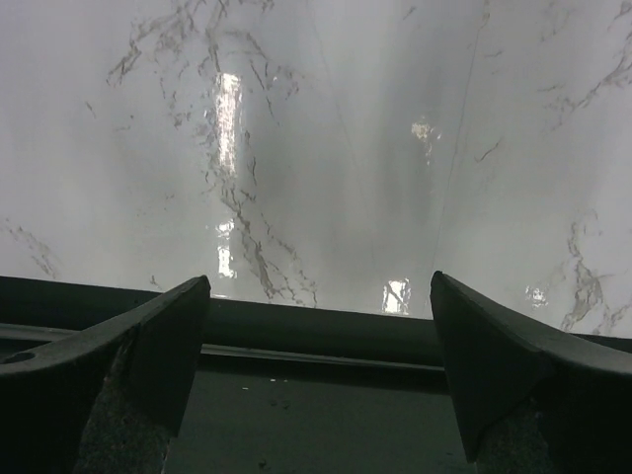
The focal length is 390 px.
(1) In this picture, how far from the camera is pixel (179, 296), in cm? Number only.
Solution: 12.0
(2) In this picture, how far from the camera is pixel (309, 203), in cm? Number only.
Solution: 16.4
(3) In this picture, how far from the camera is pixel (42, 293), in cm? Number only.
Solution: 18.4
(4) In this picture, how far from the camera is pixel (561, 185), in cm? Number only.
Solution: 15.9
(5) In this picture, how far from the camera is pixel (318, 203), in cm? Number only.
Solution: 16.4
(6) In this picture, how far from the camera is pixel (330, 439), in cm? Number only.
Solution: 20.1
